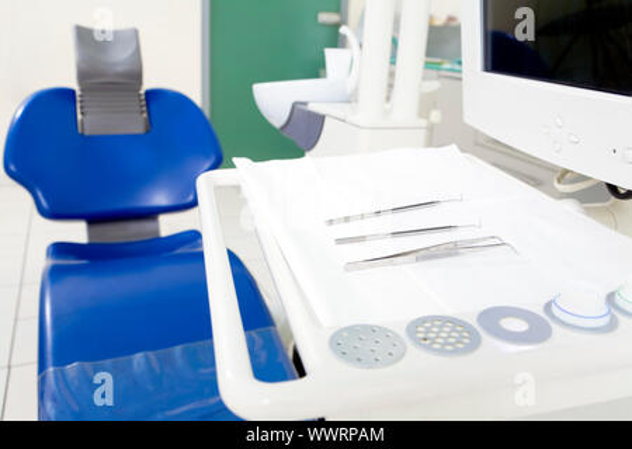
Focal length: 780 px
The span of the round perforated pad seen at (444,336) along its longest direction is 6 centimeters.
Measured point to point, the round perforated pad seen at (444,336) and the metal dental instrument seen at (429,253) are 16 centimeters apart.
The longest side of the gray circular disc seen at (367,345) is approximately 6 centimeters.
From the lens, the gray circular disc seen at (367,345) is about 61 centimeters away.
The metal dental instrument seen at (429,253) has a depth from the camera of 76 centimeters.
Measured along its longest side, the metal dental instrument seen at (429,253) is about 17 centimeters.
